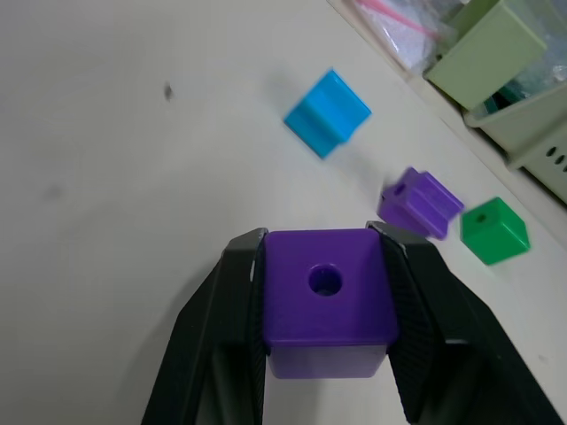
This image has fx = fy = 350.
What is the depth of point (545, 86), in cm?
37.8
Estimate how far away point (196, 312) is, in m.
0.06
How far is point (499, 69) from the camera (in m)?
0.35
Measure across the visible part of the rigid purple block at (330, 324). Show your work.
True span: about 3.6 cm
Endpoints: (330, 230), (330, 377)
Span in the image = 377 - 230 = 147 px
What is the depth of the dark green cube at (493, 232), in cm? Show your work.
True span: about 3.8 cm
Endpoints: (480, 205), (506, 257)
Span in the image = sqrt((506 - 480)^2 + (257 - 205)^2) = 58 px
Depth = focal length * true span / span in the image = 350 * 3.8 / 58 = 22.9 cm
